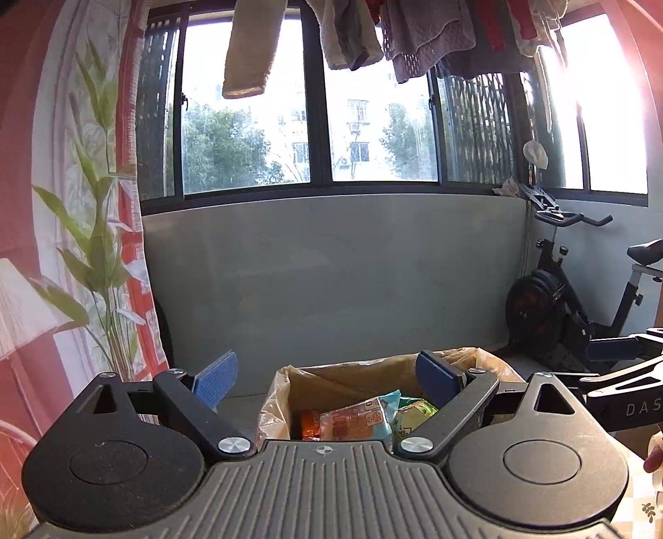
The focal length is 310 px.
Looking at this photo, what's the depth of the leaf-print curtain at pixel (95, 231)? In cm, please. 48cm
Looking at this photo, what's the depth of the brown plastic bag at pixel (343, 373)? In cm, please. 43cm
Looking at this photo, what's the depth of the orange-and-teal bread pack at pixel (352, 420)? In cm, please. 32cm
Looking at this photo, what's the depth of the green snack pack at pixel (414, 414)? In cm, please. 31cm
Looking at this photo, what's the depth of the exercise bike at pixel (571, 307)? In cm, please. 124cm
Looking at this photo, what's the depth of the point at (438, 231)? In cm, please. 161cm
